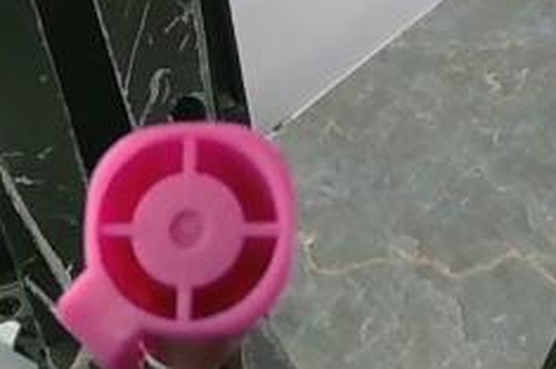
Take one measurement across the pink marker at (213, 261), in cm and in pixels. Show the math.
Physical size ~ 1.8 cm
Edges: (86, 227), (287, 281)
Size in pixels = sqrt((287 - 86)**2 + (281 - 227)**2) = 208 px
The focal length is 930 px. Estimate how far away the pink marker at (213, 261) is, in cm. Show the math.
Distance = focal length * physical size / size in pixels = 930 * 1.8 / 208 = 8.0 cm
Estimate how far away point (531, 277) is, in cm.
49.3
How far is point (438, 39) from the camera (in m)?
0.697
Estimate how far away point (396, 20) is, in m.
0.799
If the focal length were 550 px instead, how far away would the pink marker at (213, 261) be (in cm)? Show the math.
Distance = focal length * physical size / size in pixels = 550 * 1.8 / 208 = 4.8 cm
